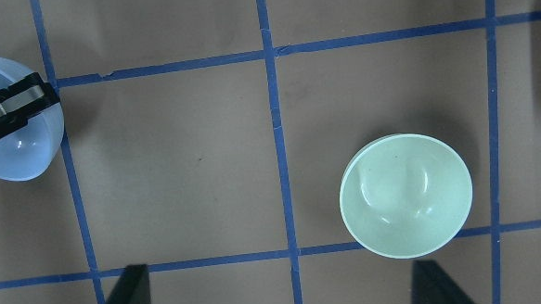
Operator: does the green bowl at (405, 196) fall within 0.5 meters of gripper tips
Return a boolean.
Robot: true
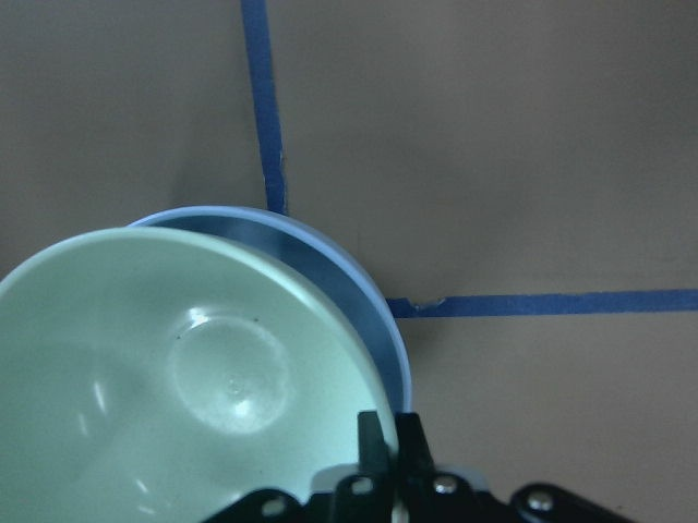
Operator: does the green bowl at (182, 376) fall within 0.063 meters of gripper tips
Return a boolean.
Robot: false
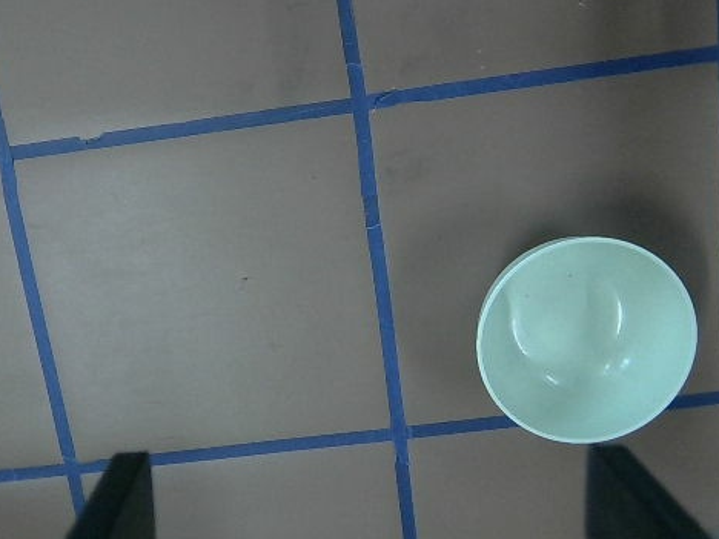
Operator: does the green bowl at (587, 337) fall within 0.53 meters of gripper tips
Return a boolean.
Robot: true
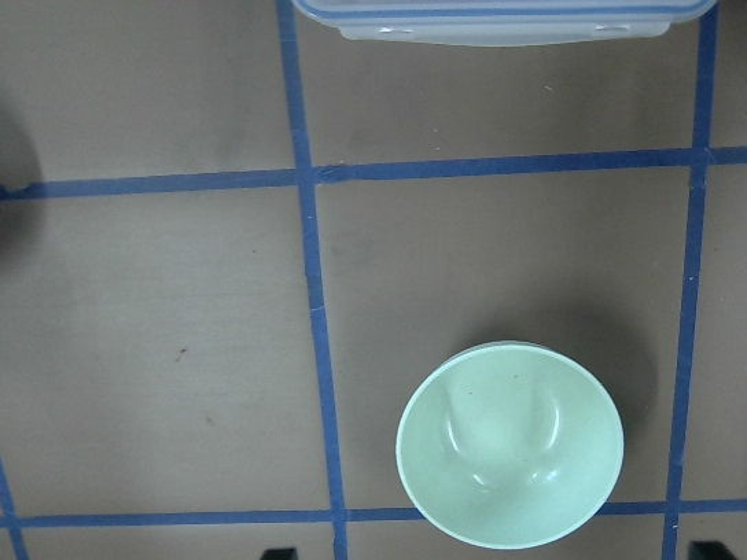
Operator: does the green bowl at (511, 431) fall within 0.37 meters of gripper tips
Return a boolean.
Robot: true
